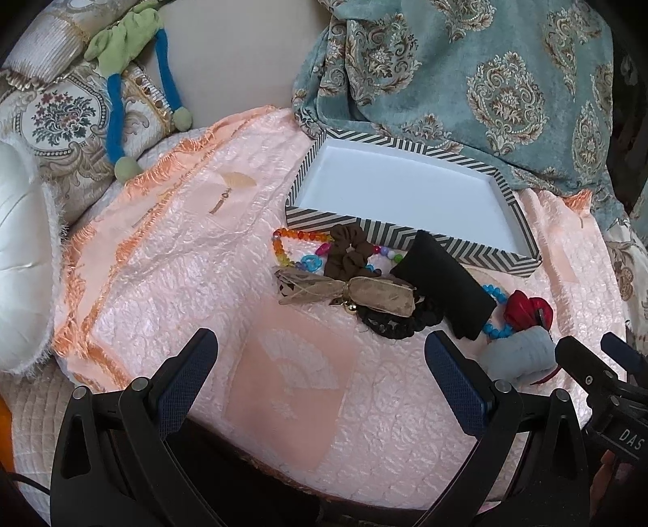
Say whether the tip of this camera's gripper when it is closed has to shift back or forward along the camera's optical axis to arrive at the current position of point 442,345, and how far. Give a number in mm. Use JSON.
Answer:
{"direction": "back", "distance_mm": 42}

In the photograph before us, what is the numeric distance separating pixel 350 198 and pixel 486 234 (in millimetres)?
202

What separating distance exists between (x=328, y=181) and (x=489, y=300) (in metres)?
0.263

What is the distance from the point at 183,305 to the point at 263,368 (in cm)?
9.7

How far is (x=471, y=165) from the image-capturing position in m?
0.369

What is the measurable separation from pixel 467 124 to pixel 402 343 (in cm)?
47.1

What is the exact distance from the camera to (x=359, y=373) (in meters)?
0.190

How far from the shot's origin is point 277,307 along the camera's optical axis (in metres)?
0.223

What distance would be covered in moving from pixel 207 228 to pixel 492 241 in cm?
38.1

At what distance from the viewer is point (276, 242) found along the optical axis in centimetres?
25.7

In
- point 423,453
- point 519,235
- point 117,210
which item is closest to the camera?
point 423,453

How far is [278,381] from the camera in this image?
185 mm

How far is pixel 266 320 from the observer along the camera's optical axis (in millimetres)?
215

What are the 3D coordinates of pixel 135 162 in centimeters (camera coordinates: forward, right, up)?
(38.3, -38.5, 21.4)

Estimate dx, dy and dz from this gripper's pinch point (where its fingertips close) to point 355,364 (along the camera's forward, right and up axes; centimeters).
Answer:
(6.3, 2.9, -4.7)

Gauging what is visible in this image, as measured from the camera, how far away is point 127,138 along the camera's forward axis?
1.349ft

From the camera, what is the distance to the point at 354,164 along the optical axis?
379 mm

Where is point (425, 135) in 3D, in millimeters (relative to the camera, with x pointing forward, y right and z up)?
(426, 211, 264)

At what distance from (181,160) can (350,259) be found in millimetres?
375

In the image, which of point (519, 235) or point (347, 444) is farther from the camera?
point (519, 235)

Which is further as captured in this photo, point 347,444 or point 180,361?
point 347,444

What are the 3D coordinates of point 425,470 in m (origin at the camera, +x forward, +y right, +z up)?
(0.139, 0.084, -0.165)

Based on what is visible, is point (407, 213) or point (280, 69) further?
point (280, 69)

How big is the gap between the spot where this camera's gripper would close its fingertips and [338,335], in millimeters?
84

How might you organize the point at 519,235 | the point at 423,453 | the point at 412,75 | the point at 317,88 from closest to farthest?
1. the point at 423,453
2. the point at 519,235
3. the point at 412,75
4. the point at 317,88

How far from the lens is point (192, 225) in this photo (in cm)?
29.1

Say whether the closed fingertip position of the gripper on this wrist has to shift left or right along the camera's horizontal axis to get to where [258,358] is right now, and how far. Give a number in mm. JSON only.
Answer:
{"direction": "left", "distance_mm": 52}
